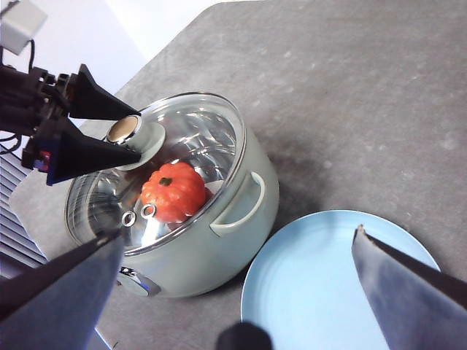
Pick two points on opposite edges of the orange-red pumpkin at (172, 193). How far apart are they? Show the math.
Physical size ≈ 6.8 cm
Endpoints: (156, 209), (196, 172)
Size in the image = √((196 - 156)² + (209 - 172)²) = 54 px
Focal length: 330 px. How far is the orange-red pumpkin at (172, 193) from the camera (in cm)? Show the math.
Distance from the camera = focal length × physical size / size in the image = 330 × 6.8 / 54 = 41.6 cm
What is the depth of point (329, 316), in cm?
6.5
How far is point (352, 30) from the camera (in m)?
0.623
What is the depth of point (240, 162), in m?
0.342
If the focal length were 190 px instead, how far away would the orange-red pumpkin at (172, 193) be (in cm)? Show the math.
Distance from the camera = focal length × physical size / size in the image = 190 × 6.8 / 54 = 23.9 cm
